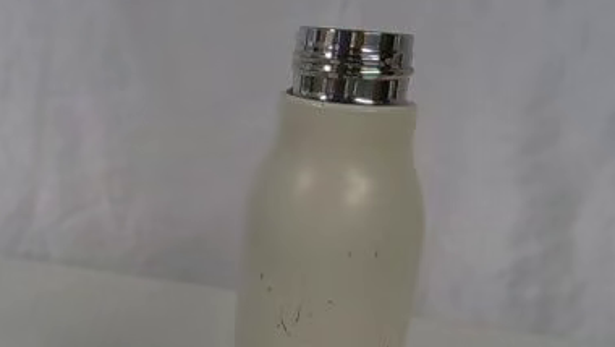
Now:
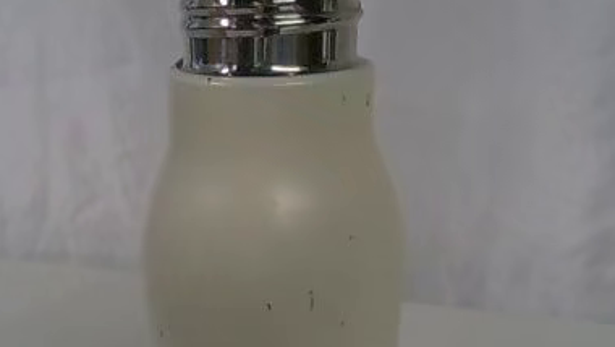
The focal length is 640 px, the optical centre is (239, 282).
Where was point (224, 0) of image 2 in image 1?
[329, 54]
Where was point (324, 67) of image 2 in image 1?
[388, 102]
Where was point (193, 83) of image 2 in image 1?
[303, 104]
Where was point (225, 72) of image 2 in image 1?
[323, 98]
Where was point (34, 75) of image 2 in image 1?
[35, 90]
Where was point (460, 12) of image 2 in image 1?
[417, 69]
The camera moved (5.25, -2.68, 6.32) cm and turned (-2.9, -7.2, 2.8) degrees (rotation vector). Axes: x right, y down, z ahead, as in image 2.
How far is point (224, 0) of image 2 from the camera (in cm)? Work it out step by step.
In image 1: (329, 54)
Lens distortion: small
Without the rotation = (329, 54) rotated by (2.9, 7.2, -2.8) degrees = (403, 4)
Shift in x = 403 − 224 = 179 px
Pixels from centre = 403 − 239 = 164 px
Depth = (focal length × move right − pixels from centre × move ahead) / shift = (640 × 5.25 − 164 × 6.32) / 179 = (3360 − 1036.48) / 179 = 2323.52 / 179 = 13.0 cm
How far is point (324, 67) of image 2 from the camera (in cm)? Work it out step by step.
In image 1: (388, 102)
Lens distortion: small
Without the rotation = (388, 102) rotated by (2.9, 7.2, -2.8) degrees = (469, 49)
Shift in x = 469 − 324 = 145 px
Pixels from centre = 469 − 239 = 230 px
Depth = (focal length × move right − pixels from centre × move ahead) / shift = (640 × 5.25 − 230 × 6.32) / 145 = (3360 − 1453.6) / 145 = 1906.4 / 145 = 13.1 cm
